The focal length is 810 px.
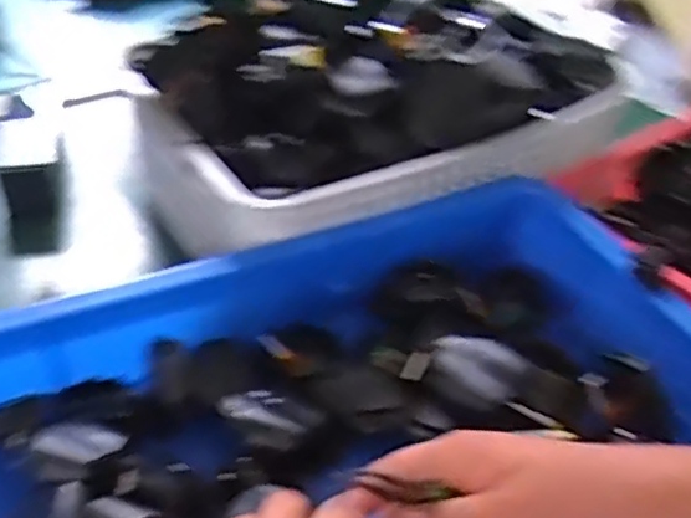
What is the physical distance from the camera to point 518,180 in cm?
59.9

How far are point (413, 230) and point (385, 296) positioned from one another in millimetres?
49

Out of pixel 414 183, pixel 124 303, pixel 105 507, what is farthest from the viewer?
pixel 414 183

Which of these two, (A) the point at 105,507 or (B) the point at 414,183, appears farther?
(B) the point at 414,183

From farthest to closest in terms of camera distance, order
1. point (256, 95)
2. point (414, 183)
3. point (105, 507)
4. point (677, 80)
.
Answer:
point (677, 80) > point (256, 95) > point (414, 183) > point (105, 507)

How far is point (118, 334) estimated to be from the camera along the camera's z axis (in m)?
0.485

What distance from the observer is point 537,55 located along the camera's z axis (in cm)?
63.5

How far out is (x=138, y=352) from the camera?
0.494 meters

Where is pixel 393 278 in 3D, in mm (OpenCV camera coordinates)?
(32, 14, 571)

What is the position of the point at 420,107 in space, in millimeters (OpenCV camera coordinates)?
(50, -103, 577)

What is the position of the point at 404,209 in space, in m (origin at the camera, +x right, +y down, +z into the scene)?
(0.038, -0.033, 0.561)

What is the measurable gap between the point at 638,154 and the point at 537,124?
4.59 inches

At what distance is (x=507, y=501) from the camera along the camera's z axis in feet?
1.172

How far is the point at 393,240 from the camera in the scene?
56.8cm

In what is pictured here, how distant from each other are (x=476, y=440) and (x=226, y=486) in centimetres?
15.2

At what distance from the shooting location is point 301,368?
0.522 m

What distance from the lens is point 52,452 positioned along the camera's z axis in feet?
1.410

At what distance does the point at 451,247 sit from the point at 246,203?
0.511 feet

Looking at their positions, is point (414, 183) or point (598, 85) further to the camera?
point (598, 85)

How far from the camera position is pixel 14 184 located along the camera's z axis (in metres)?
0.648

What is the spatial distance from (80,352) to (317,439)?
0.156m

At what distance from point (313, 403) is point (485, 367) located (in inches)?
4.12

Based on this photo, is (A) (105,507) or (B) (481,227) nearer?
(A) (105,507)
